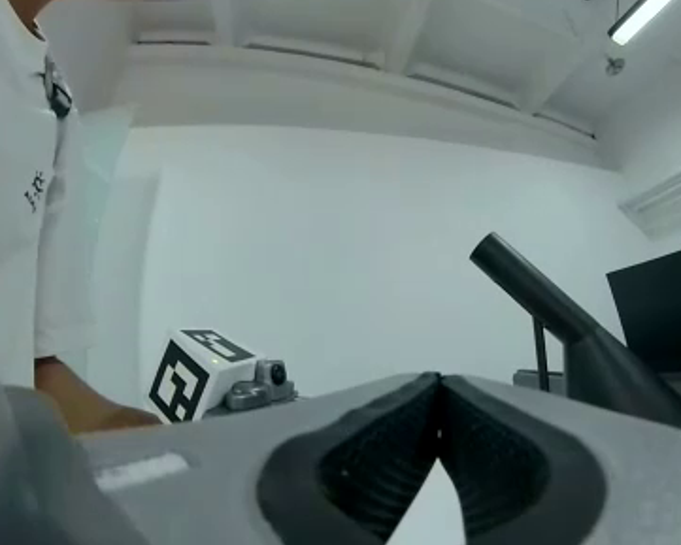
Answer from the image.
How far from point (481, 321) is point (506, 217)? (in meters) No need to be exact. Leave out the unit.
0.87
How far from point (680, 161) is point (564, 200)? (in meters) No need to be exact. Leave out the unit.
1.65
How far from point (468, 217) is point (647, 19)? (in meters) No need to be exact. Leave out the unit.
2.12
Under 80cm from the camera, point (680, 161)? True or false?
False.
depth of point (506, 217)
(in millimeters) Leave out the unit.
1892
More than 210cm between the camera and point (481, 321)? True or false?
False.
